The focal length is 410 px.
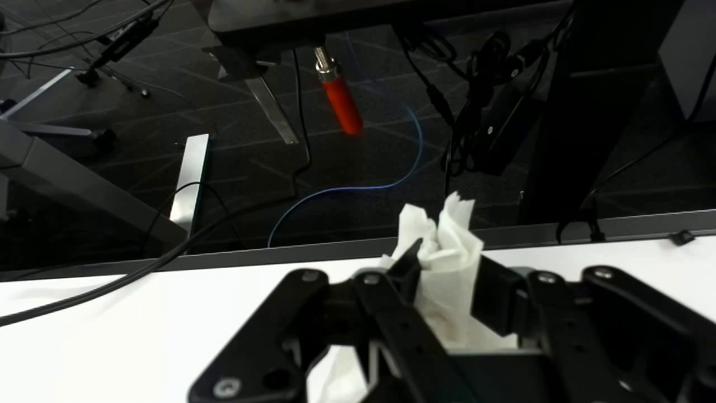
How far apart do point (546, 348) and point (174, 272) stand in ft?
0.737

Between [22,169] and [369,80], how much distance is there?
0.957 m

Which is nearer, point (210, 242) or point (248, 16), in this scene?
point (248, 16)

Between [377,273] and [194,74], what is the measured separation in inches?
67.78

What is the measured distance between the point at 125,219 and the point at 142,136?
2.117 feet

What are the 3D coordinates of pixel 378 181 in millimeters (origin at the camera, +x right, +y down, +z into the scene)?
(54, -68, 1195)

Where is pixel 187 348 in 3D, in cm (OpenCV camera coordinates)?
(-9.6, 8.1, 22.9)

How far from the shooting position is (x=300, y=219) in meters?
1.224

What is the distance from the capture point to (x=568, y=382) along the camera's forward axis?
75mm

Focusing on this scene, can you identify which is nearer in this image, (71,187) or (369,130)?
(71,187)

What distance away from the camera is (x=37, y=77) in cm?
190.2

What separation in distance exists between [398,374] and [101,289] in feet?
0.762

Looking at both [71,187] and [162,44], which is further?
[162,44]

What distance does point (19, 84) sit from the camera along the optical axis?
6.296 ft

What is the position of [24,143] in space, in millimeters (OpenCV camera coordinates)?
(-641, -116, 786)

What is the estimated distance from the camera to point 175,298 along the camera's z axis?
244 mm

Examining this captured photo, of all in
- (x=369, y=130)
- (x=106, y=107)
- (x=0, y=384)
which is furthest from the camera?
(x=106, y=107)

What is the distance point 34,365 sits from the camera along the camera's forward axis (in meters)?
0.251

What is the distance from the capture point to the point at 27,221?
1.443 meters

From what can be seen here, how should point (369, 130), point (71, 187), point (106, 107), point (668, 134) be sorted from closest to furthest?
point (71, 187) < point (668, 134) < point (369, 130) < point (106, 107)

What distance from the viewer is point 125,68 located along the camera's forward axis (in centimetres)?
175.5

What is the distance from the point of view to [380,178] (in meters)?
1.197

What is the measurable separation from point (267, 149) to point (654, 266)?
128.6 cm
